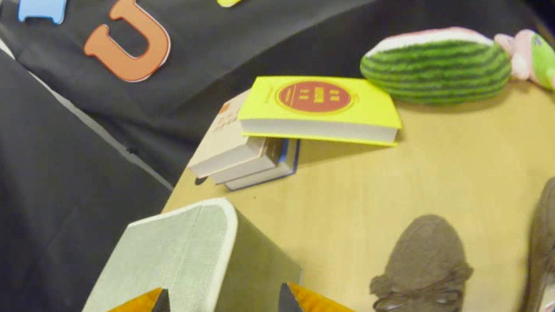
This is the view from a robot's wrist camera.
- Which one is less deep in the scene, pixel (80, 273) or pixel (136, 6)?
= pixel (136, 6)
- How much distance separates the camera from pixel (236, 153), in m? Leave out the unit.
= 0.457
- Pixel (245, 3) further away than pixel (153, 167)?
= no
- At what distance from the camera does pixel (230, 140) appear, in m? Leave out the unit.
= 0.476
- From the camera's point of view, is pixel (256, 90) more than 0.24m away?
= yes
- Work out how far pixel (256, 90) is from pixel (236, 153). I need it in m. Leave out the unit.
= 0.156
